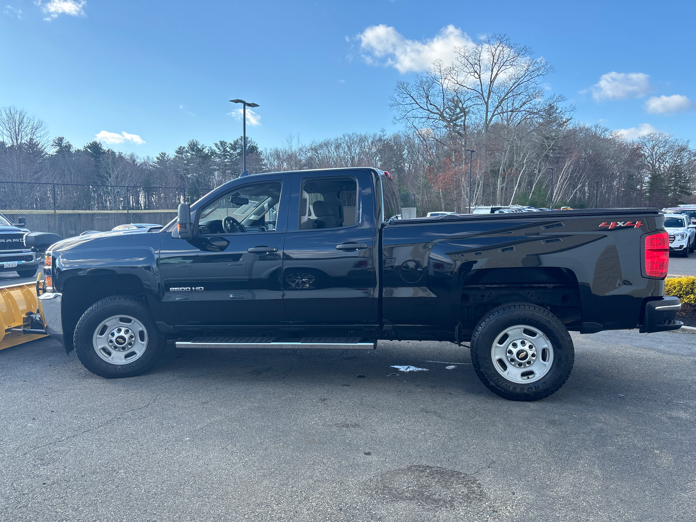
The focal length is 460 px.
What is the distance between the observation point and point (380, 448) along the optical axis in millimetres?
3400

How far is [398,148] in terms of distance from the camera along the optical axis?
64.8 meters

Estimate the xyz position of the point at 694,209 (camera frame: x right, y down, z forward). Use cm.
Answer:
(1839, -273, 2450)

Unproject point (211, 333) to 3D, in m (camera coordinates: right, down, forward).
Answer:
(-1.45, 0.78, 4.92)

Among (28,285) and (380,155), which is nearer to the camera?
(28,285)

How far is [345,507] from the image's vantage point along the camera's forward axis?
8.82 ft

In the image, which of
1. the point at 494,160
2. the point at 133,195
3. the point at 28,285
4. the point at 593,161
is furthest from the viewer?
the point at 593,161

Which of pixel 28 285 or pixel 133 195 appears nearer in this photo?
pixel 28 285

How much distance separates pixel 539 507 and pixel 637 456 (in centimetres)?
109

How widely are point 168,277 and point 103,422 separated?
1502 millimetres

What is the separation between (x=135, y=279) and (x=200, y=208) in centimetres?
106

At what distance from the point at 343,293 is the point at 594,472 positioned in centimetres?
246

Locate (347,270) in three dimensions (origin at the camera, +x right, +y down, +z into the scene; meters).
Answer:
(-0.01, 0.09, 4.48)

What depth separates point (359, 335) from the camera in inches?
185

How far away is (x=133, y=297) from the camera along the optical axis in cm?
506

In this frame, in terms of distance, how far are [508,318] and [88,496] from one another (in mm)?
3479

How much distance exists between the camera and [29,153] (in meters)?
38.3

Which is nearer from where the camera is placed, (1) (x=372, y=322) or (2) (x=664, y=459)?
(2) (x=664, y=459)

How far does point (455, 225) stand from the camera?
4.31 metres

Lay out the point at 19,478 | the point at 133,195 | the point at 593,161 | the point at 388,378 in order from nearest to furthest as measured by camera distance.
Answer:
the point at 19,478 → the point at 388,378 → the point at 133,195 → the point at 593,161

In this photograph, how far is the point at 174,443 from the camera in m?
3.50

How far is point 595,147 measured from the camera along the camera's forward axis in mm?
73938

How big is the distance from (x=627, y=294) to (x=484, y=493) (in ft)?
7.92
